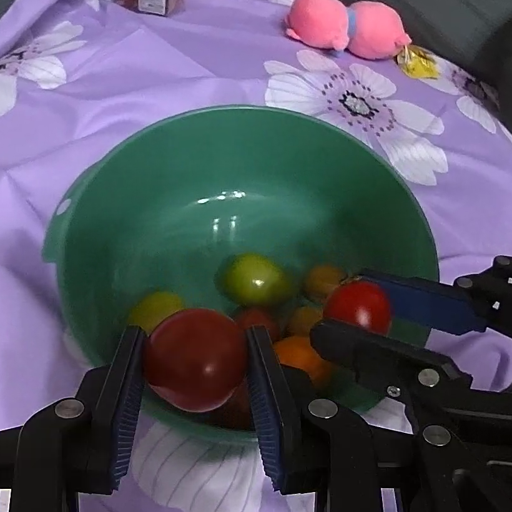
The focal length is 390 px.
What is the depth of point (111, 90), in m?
0.356
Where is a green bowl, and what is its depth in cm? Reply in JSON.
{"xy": [201, 188], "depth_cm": 27.7}
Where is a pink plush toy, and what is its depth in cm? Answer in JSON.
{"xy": [368, 27], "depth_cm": 43.2}
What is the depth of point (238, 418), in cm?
17.5
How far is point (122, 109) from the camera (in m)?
0.337
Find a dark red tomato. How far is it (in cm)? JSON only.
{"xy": [195, 351], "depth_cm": 10.2}
